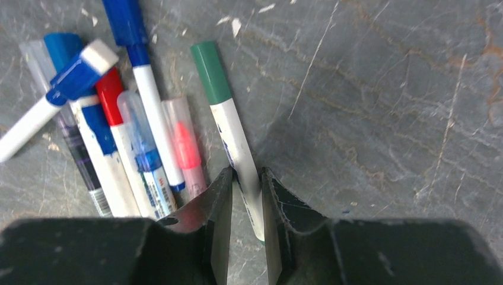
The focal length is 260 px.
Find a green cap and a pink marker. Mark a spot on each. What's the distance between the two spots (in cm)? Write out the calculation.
Green cap: pixel (210, 70), depth ~ 12.6 cm
Pink marker: pixel (175, 106), depth ~ 13.4 cm
Offset across the image ~ 2.5 cm
Depth offset = 13.4 - 12.6 = 0.8 cm
Straight-line distance = sqrt(offset across the image**2 + depth offset**2) = sqrt(2.5**2 + 0.8**2) = 2.6 cm
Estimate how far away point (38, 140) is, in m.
0.151
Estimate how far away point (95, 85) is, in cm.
12.9
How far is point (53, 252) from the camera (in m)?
0.032
